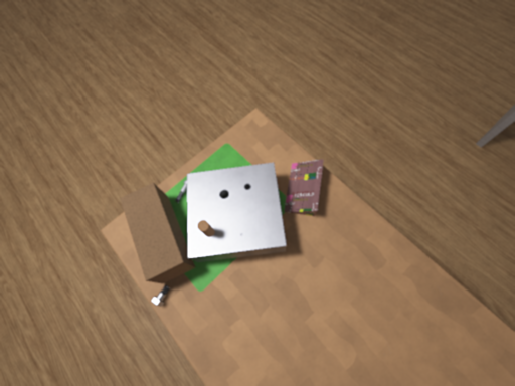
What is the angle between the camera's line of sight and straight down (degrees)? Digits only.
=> 22
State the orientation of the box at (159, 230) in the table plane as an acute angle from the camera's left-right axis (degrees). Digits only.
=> 64
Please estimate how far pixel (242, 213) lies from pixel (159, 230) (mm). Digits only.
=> 182
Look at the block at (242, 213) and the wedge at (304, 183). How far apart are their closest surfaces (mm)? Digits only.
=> 9
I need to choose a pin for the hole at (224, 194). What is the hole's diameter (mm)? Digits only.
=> 23
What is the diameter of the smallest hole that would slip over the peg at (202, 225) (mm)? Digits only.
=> 24
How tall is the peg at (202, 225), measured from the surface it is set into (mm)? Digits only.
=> 56
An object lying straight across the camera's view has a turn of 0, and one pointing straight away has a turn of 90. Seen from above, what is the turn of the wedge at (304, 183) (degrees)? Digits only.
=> 79
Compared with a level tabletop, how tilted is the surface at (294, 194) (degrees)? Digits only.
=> 31
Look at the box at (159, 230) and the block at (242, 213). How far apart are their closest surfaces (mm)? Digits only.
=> 9
